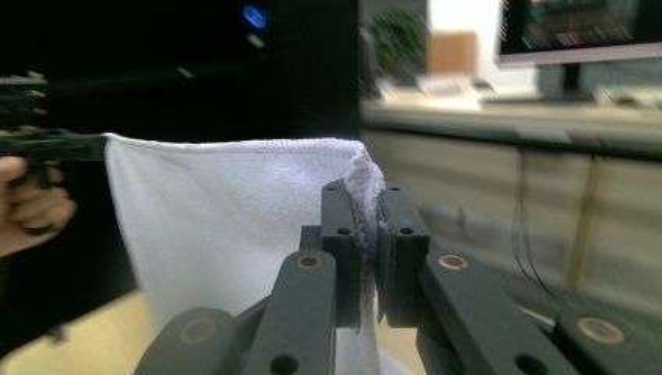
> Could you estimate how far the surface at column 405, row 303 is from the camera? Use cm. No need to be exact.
Estimated at 8 centimetres.
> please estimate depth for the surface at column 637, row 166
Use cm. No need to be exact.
Looks like 115 centimetres.
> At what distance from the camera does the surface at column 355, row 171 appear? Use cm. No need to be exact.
12 centimetres from the camera.
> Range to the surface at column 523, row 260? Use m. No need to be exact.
It's roughly 1.56 metres from the lens.
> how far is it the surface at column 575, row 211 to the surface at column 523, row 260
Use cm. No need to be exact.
It's about 34 centimetres.
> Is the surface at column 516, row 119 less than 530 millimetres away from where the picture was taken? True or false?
false
